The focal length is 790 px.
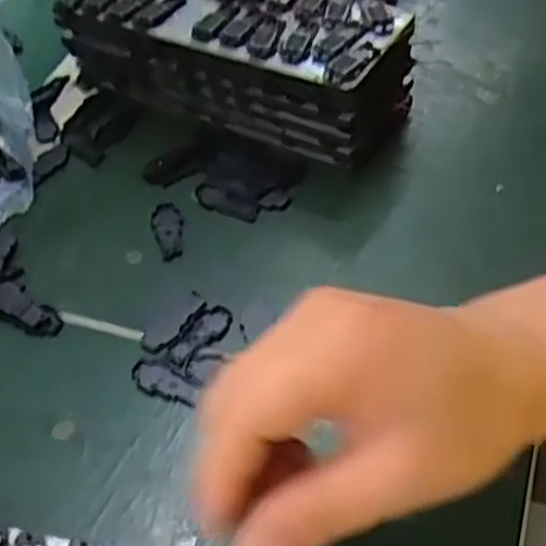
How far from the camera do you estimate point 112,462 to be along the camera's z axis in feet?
1.090

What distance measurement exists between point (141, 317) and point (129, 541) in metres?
0.115

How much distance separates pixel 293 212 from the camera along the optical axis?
433 millimetres

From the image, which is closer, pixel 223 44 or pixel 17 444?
pixel 17 444

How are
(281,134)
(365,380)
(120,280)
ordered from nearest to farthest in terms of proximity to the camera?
(365,380) < (120,280) < (281,134)

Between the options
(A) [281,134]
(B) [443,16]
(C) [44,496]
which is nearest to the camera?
(C) [44,496]

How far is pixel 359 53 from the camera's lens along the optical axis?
0.422 metres

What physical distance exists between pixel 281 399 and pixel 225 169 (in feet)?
0.869

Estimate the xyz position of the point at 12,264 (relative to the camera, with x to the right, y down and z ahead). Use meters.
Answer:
(-0.136, -0.004, 0.409)

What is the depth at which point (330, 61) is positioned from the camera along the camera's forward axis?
417 millimetres

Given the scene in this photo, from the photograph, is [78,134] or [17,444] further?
[78,134]

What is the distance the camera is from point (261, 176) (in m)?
0.448

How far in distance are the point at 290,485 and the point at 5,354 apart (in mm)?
202

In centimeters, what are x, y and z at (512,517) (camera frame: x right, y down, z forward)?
(8.5, 8.7, 27.8)

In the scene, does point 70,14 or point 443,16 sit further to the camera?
point 443,16

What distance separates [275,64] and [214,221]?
88 millimetres

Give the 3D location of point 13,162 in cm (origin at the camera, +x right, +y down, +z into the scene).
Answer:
(-14.8, -6.3, 44.9)

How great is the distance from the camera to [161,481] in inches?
12.72

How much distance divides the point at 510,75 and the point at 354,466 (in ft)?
1.169

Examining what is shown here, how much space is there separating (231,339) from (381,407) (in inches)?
6.59

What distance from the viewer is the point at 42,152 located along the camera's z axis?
1.577 ft

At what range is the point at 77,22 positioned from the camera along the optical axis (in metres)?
0.475

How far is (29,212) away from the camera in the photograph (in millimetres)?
437
